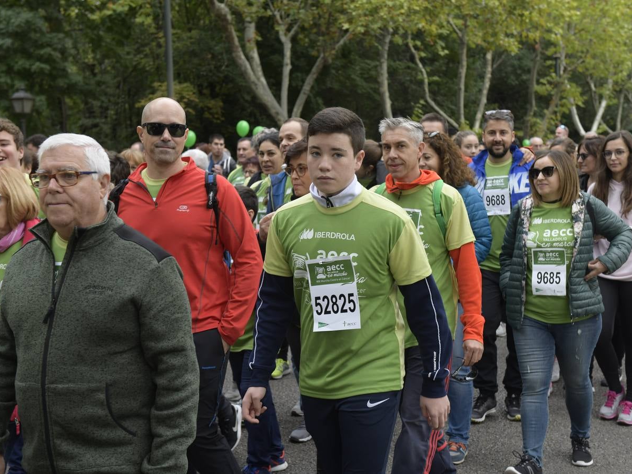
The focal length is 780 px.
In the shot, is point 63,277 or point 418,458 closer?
point 63,277

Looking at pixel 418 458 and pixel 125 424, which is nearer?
pixel 125 424

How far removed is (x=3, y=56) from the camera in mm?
23796

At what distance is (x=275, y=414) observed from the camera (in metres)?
5.01

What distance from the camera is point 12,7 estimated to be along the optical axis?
79.9 feet

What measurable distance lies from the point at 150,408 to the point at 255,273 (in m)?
1.50

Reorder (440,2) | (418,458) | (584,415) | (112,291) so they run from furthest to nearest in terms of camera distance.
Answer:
(440,2), (584,415), (418,458), (112,291)

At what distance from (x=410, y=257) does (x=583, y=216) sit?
7.30 ft

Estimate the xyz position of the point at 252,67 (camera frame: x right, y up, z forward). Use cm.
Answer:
(-186, 497, 2285)

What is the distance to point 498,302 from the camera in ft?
20.1

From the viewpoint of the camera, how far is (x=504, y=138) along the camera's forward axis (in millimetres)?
6473

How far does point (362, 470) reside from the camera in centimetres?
314

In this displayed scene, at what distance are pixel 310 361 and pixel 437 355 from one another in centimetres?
53

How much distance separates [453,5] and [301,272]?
63.6ft

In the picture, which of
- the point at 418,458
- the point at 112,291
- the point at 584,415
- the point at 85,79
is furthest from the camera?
the point at 85,79

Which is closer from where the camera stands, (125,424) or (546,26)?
(125,424)

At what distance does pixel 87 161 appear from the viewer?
267cm

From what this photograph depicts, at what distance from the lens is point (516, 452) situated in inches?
198

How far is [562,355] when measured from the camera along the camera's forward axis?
16.4 feet

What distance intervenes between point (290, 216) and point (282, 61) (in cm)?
2457

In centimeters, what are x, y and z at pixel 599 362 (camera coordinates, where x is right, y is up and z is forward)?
(229, -102, 629)

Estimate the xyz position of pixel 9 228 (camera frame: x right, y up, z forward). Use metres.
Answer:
(-1.64, 0.04, 4.17)

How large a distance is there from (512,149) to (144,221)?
3.82m
